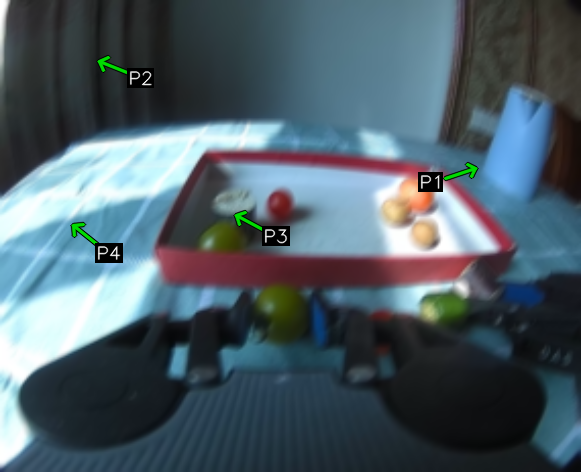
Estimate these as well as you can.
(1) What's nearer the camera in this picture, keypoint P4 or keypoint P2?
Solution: keypoint P4
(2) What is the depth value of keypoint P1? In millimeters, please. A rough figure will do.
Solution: 506
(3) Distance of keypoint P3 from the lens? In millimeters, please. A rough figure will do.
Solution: 205
